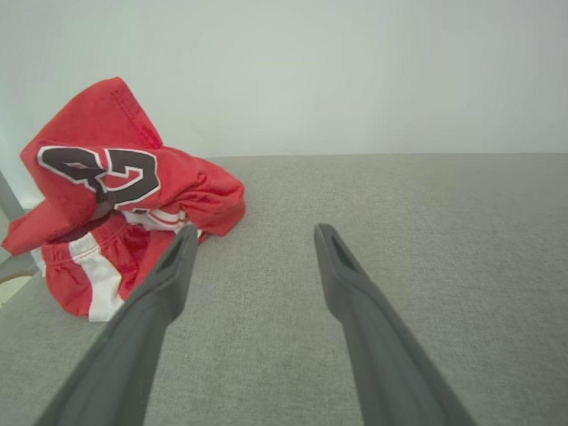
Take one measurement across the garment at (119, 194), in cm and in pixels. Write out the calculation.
True size ≈ 15.8 cm
Edge pixels: (42, 273), (167, 147)
Apparent size = √((167 - 42)² + (273 - 147)²) = 177 px
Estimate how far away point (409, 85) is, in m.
0.56
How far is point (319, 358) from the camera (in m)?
0.20
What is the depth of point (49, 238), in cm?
24.2
